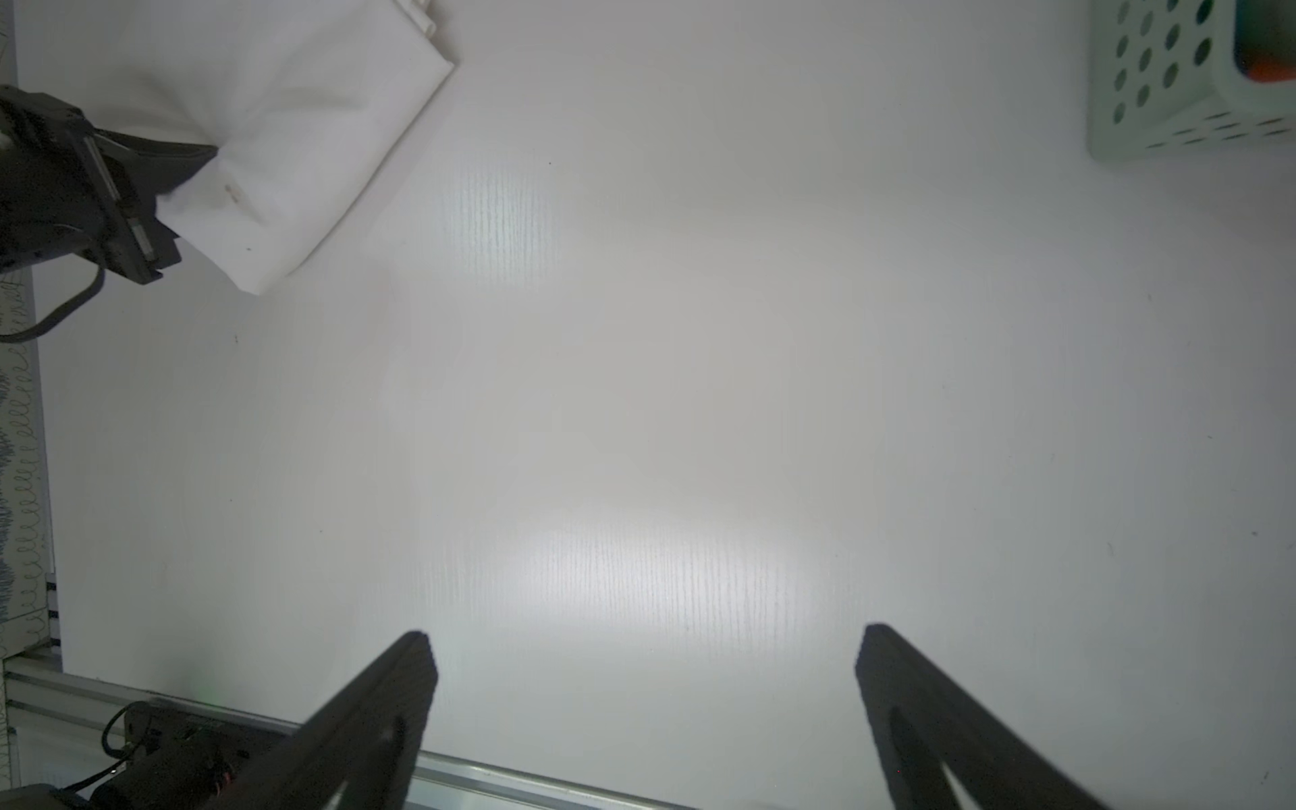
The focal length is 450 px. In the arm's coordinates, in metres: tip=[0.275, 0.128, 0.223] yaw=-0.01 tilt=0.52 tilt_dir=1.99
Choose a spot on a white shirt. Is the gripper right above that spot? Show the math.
White shirt: pixel (302, 126)
Spot straight below the gripper: (719, 483)
Error right in the picture ≈ -0.323 m
Error up in the picture ≈ 0.252 m
Picture right, in the arm's axes = (cos(yaw), sin(yaw)) = (cos(-0.01), sin(-0.01)) = (1.000, -0.010)
Picture up, in the arm's axes = (-sin(yaw), cos(yaw)) = (0.010, 1.000)
Move = error right × picture right + error up × picture up = -0.323 × (1.000, -0.010) + 0.252 × (0.010, 1.000) = (-0.320, 0.255) m
Target = tip + move = (0.275, 0.128) + (-0.320, 0.255) = (-0.045, 0.383) m
Length of the move = √((-0.320)² + 0.255²) = 0.409 m
Lined up (within 0.02 m)? 0.409 ≥ 0.02, so no
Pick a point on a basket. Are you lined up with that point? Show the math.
Basket: pixel (1155, 86)
Spot straight below the gripper: (719, 483)
Error right in the picture ≈ 0.196 m
Error up in the picture ≈ 0.183 m
Picture right, in the arm's axes = (cos(yaw), sin(yaw)) = (cos(-0.01), sin(-0.01)) = (1.000, -0.010)
Picture up, in the arm's axes = (-sin(yaw), cos(yaw)) = (0.010, 1.000)
Move = error right × picture right + error up × picture up = 0.196 × (1.000, -0.010) + 0.183 × (0.010, 1.000) = (0.198, 0.181) m
Target = tip + move = (0.275, 0.128) + (0.198, 0.181) = (0.473, 0.309) m
Length of the move = √(0.198² + 0.181²) = 0.268 m
Lined up (within 0.02 m)? 0.268 ≥ 0.02, so no
